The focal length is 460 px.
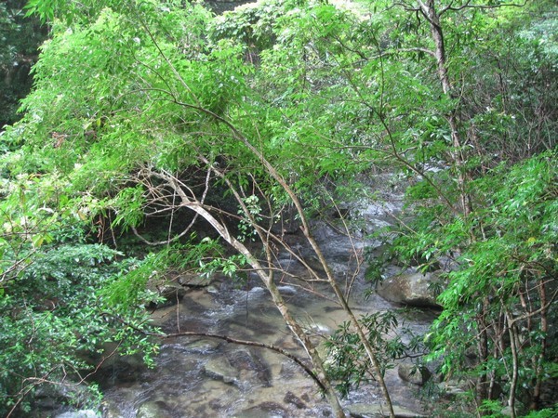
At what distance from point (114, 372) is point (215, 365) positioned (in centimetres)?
128

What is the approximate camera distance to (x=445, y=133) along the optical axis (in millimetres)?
2945

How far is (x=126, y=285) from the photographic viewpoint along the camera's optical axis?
303 cm

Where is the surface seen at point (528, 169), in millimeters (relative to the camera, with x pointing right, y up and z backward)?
(1266, 200, -2338)

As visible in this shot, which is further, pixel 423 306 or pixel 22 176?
pixel 423 306

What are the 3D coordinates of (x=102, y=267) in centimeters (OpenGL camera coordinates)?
(-199, -66, -520)

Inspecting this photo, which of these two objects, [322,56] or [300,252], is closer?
[322,56]

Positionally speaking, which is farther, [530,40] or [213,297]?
[213,297]

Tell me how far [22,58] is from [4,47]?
688 mm

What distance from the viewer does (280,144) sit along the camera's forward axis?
3.13 meters

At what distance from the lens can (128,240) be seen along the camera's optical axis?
8766 millimetres

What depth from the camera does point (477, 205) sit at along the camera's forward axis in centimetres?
378

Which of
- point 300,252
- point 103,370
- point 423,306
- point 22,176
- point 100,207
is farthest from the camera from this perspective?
point 300,252

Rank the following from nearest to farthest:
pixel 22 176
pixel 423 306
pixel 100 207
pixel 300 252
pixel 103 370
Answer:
pixel 22 176 → pixel 100 207 → pixel 103 370 → pixel 423 306 → pixel 300 252

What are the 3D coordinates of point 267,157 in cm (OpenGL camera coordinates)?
(-8, 37, -335)

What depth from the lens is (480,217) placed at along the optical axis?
8.57 ft

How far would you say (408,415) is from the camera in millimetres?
4727

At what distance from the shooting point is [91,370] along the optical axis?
589 centimetres

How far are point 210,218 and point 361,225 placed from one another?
6.62ft

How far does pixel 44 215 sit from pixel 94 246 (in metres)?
2.02

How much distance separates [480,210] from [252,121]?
156 cm

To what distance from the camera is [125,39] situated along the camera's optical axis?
266cm

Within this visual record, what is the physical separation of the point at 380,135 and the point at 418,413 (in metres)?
3.09
